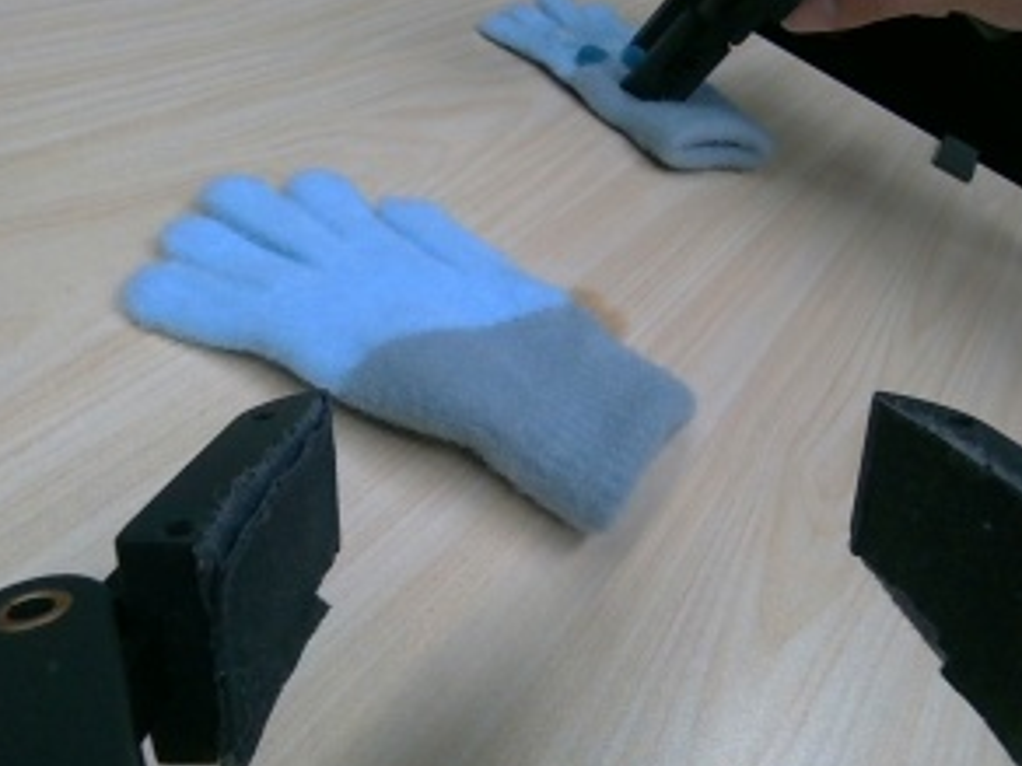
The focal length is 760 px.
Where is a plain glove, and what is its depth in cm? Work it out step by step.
Pixel: (404, 344)
Endpoints: (183, 218), (669, 443)
Apparent size = √((669 - 183)² + (443 - 218)²) = 536 px
Real size ≈ 13.0 cm
Distance from the camera = focal length · real size / apparent size = 760 · 13.0 / 536 = 18.4 cm
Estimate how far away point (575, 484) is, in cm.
15.4
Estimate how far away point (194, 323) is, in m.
0.17
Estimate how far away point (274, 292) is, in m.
0.18
